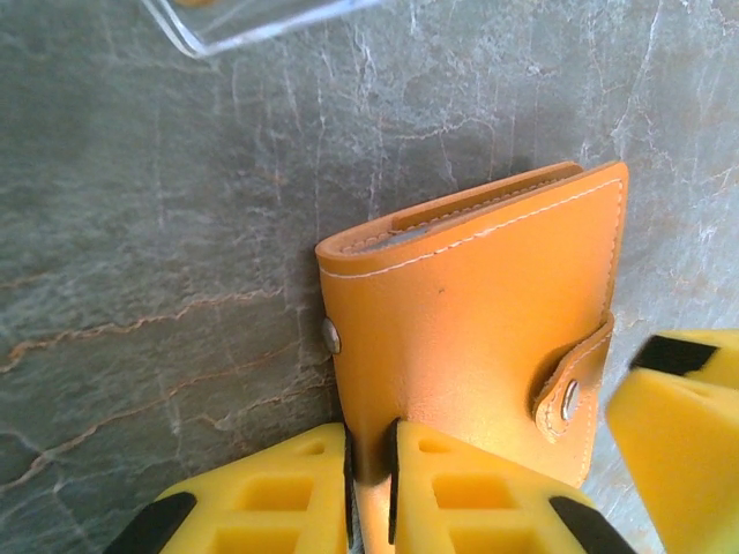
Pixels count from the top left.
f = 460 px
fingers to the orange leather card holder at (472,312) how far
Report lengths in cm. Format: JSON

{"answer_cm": 3.5}

